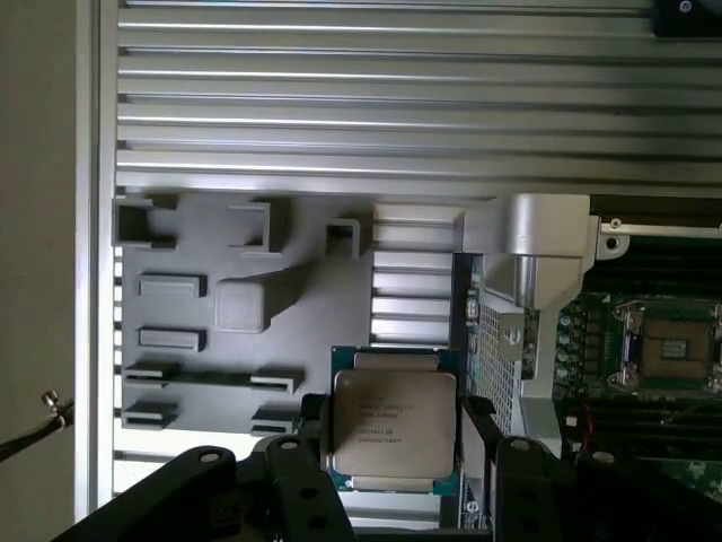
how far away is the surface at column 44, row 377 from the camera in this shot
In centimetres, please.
130.1 centimetres from the camera.
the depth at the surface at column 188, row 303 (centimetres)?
Looks like 38.0 centimetres.
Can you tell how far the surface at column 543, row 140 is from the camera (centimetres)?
Depth: 37.2 centimetres.
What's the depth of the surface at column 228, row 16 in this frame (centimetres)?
Roughly 37.3 centimetres from the viewpoint.
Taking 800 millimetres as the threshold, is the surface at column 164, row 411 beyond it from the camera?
No.
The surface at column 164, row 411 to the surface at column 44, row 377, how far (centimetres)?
About 121.9 centimetres.
